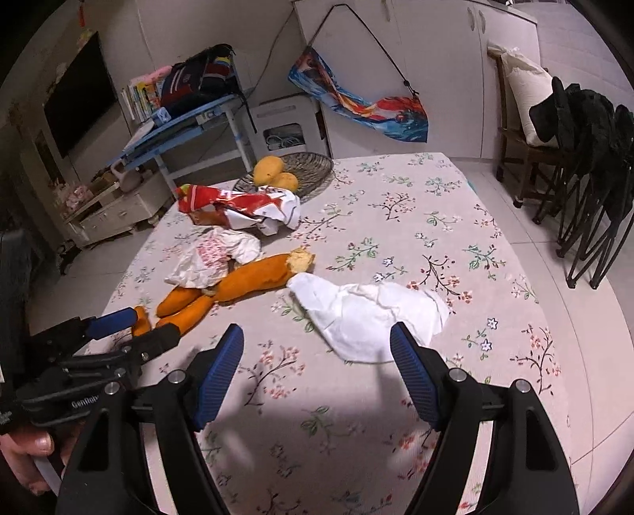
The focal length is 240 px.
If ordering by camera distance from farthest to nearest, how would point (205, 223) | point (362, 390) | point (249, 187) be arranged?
point (249, 187) > point (205, 223) > point (362, 390)

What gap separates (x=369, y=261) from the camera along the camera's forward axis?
8.19 inches

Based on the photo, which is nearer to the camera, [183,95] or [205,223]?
[205,223]

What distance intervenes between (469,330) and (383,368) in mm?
66

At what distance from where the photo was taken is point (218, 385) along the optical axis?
0.08m

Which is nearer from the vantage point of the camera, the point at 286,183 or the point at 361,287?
the point at 361,287

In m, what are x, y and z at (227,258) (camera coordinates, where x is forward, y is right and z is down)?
(0.220, -0.085, -0.006)

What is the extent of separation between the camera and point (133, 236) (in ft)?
4.58

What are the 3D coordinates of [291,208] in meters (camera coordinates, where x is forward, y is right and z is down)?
(0.245, -0.026, -0.058)

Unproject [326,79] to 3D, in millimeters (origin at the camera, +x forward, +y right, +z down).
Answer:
(777, 37, -754)

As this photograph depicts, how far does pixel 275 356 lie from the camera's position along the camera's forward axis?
16.6 cm

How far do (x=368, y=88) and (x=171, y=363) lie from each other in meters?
1.10

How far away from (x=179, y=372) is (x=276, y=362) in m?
0.10

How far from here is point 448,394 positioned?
0.212ft

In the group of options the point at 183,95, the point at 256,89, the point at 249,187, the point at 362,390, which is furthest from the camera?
the point at 256,89

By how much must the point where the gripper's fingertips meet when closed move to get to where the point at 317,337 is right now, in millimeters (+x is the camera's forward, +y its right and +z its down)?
(41, -1, 15)

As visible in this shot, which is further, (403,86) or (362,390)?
(403,86)

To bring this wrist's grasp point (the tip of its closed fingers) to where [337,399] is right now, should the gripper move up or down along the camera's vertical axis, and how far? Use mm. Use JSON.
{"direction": "down", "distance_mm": 46}

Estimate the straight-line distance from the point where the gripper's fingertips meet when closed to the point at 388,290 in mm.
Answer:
61

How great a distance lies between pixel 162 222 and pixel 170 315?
0.23 m

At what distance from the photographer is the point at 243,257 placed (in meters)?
0.22

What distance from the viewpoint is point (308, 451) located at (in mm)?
114

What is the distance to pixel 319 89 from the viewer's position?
81.4 centimetres

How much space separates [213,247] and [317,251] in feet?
0.32

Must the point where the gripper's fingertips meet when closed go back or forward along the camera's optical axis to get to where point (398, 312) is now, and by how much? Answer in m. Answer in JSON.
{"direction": "forward", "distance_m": 0.021}

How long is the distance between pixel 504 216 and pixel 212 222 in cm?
103.5

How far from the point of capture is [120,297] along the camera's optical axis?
0.827ft
